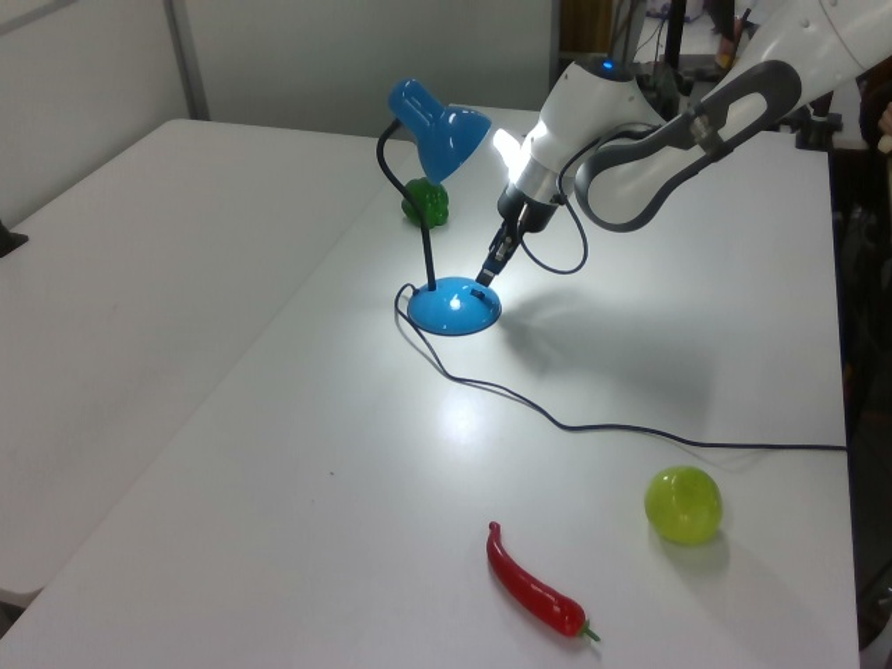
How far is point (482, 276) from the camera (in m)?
1.206
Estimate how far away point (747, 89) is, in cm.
86.2
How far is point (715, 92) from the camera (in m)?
0.883
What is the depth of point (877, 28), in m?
0.827
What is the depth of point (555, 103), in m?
1.007
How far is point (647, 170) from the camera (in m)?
0.921
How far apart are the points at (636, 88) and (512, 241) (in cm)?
25.0
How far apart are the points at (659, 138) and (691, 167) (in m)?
0.047
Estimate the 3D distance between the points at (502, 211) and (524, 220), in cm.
3.4
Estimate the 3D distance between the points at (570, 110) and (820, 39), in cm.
27.3
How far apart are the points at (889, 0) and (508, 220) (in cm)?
48.8
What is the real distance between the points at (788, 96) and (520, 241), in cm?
39.6
